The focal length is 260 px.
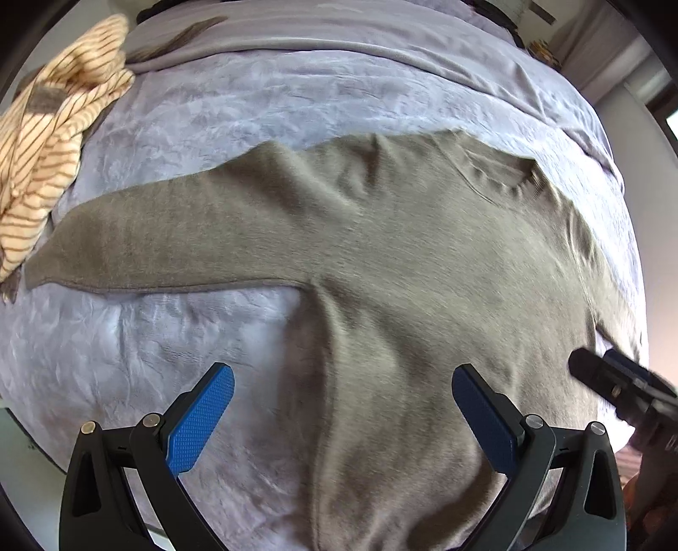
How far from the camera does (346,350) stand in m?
0.201

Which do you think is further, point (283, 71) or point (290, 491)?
point (283, 71)

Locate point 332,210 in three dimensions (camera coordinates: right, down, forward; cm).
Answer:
(-0.7, -7.1, 23.3)

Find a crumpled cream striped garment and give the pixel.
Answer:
[47,140]

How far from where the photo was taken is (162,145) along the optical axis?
0.231 meters

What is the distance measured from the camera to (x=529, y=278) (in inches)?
9.95

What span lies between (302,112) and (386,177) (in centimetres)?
13.7

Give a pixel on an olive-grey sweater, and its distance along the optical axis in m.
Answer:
(424,263), 0.236 m

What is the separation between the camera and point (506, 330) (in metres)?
0.227

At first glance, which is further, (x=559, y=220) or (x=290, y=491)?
(x=559, y=220)

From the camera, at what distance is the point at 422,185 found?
25.3 cm

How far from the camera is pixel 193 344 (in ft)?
0.642

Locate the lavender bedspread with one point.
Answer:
(170, 331)

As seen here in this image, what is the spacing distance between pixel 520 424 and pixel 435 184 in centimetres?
25.3

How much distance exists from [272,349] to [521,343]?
9.89 inches

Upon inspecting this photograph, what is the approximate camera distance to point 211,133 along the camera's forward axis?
24.4 cm

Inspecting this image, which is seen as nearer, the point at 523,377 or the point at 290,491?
the point at 290,491

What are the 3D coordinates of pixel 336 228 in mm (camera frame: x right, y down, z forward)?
(-4, -54, 232)

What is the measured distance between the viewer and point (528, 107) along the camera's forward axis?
34.5 centimetres

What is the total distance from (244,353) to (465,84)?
1.841ft
